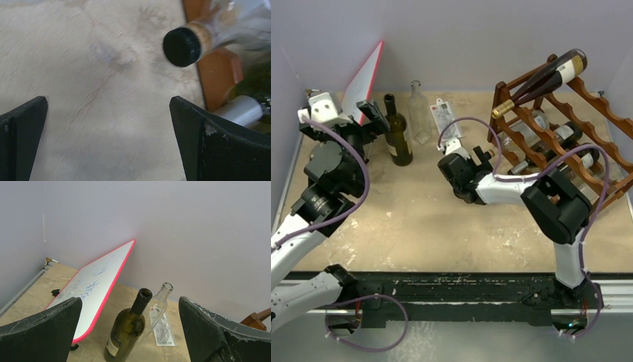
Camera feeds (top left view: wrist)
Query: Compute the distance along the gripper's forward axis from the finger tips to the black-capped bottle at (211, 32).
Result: That'd be 45 mm.
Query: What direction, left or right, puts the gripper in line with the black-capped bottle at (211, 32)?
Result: I'd say right.
